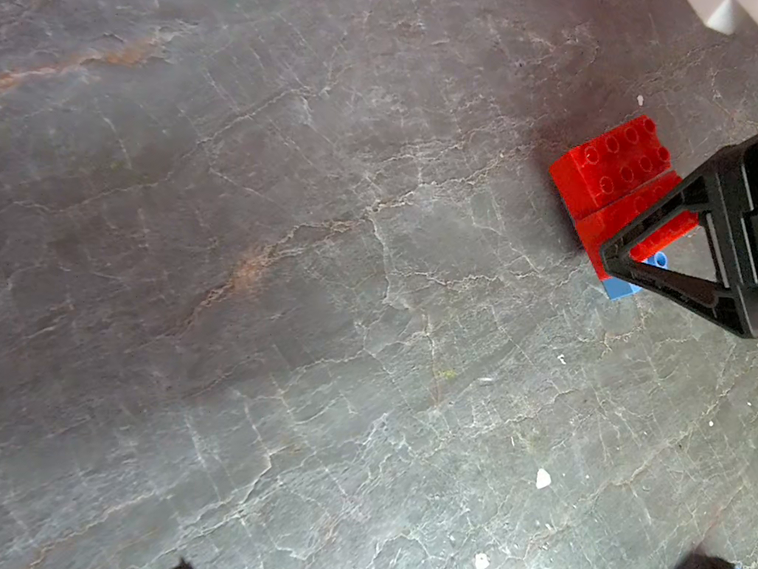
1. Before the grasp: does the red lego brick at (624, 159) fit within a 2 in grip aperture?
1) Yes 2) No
1)
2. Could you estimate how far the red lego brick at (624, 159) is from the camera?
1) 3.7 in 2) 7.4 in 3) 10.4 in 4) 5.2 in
3)
